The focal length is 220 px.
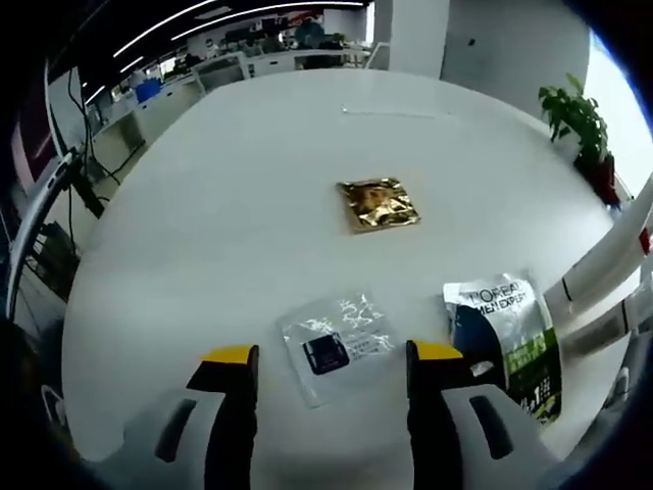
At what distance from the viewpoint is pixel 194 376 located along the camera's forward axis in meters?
0.07

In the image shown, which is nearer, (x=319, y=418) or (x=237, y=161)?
(x=319, y=418)

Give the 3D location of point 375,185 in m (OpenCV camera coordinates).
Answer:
(0.044, -0.057, 0.202)

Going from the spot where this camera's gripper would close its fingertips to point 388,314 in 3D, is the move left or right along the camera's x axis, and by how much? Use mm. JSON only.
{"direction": "right", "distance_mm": 40}

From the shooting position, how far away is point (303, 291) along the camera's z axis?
0.14m

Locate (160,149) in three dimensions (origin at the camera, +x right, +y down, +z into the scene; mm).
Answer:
(-354, -196, 311)

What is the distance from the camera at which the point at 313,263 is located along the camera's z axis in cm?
15.4

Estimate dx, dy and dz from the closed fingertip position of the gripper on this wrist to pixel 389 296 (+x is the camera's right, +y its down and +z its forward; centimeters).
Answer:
(4.2, -1.5, 1.3)

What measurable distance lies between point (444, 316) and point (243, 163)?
10.23 inches

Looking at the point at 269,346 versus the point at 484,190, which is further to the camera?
the point at 484,190

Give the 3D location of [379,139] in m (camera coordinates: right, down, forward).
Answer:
(0.065, -0.141, 0.262)

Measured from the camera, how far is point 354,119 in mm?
303

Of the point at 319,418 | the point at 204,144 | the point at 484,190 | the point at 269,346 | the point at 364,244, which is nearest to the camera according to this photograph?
the point at 319,418

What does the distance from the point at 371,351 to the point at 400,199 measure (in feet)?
0.44

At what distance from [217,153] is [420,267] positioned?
0.963 ft

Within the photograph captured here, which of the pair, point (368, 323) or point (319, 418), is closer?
point (319, 418)

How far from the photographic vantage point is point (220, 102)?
17.75 inches

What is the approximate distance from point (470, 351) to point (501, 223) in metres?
0.14

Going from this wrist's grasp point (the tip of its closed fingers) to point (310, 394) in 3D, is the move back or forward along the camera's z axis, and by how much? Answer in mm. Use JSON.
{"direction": "back", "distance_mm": 22}

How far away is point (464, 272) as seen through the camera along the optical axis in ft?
0.47

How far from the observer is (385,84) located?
0.50 meters

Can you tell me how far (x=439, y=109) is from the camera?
1.229 ft

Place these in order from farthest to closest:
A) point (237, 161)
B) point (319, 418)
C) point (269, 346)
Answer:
point (237, 161), point (269, 346), point (319, 418)

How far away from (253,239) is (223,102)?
0.53m

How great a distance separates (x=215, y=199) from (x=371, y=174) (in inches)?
6.53

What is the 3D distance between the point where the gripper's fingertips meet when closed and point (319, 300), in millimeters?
19

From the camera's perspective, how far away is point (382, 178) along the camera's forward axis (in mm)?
210
